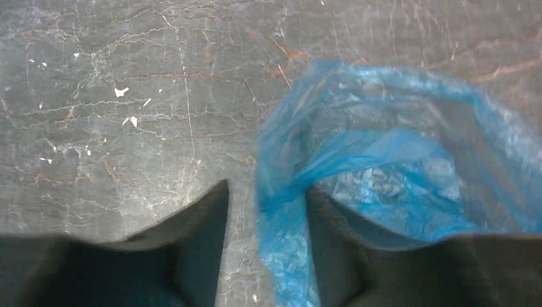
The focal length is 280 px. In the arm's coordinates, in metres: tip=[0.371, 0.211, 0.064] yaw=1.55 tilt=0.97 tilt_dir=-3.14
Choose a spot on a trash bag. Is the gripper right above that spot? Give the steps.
Trash bag: at (418, 150)
Where the gripper would land: (269, 183)
Gap right in the picture ≈ 0.108 m
Gap up in the picture ≈ 0.023 m
Picture right, in the arm's axes = (cos(yaw), sin(yaw)) = (cos(1.55), sin(1.55)) = (0.021, 1.000)
Picture up, in the arm's axes = (-sin(yaw), cos(yaw)) = (-1.000, 0.021)
Move = gap right × picture right + gap up × picture up = 0.108 × (0.021, 1.000) + 0.023 × (-1.000, 0.021) = (-0.021, 0.108) m
Goal = tip + move = (0.371, 0.211) + (-0.021, 0.108) = (0.350, 0.319) m
Distance to move = √((-0.021)² + 0.108²) = 0.110 m
Lined up (within 0.02 m)? 0.110 ≥ 0.02, so no
